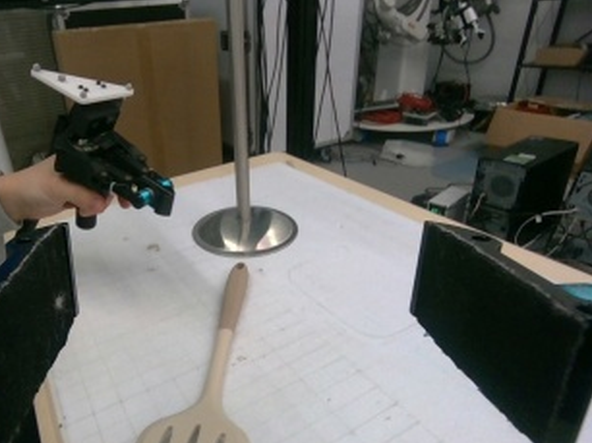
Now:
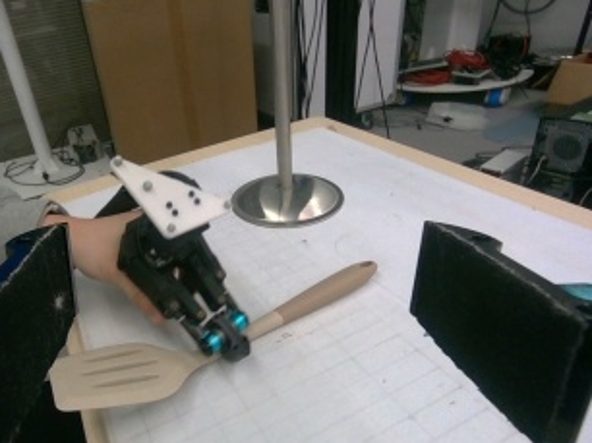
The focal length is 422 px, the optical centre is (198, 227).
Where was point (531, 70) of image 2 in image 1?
[471, 114]
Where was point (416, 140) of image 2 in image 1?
[369, 176]
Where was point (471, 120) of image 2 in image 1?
[420, 158]
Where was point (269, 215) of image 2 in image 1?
[229, 245]
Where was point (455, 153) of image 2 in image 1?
[406, 188]
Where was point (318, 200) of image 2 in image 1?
[274, 231]
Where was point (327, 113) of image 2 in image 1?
[288, 148]
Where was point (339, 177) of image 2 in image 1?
[294, 210]
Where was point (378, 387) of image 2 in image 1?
[323, 406]
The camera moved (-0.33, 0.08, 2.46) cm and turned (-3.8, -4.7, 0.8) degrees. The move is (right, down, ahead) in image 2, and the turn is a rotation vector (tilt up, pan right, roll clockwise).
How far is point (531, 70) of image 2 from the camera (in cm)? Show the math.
Same point in image 1: (471, 114)
Lens distortion: small
Without the rotation = (471, 114) rotated by (3.8, 4.7, -0.8) degrees = (528, 71)
Shift in x = 528 - 531 = -3 px, too small to triangulate
Depth by eye: about 285.1 cm
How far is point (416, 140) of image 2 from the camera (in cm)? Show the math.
Same point in image 1: (369, 176)
Lens distortion: small
Without the rotation = (369, 176) rotated by (3.8, 4.7, -0.8) degrees = (412, 142)
Shift in x = 412 - 416 = -4 px, too small to triangulate
Depth by eye: about 246.0 cm
